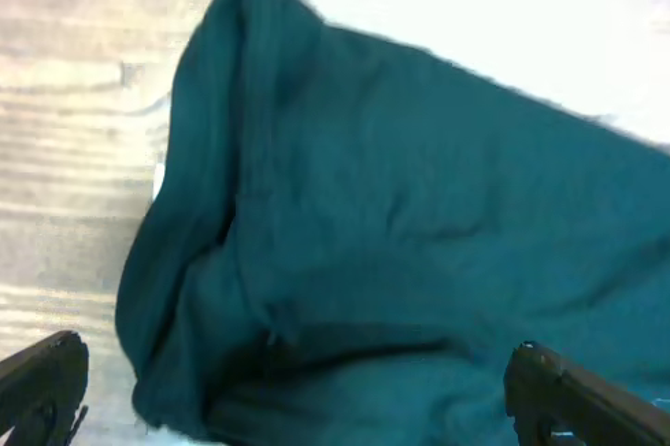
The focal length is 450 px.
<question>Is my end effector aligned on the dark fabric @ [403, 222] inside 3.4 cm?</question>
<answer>No.</answer>
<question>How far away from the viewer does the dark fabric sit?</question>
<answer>22.5 cm.</answer>
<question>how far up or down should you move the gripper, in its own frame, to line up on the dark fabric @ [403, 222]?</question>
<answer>Down 3.6 cm.</answer>
